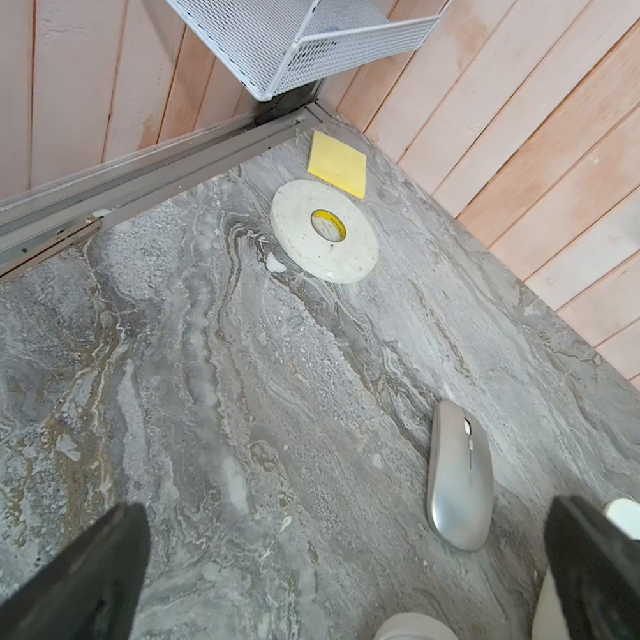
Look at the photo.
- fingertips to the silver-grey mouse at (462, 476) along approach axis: 16.2 centimetres
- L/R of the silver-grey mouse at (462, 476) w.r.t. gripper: Right
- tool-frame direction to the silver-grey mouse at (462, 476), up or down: Down
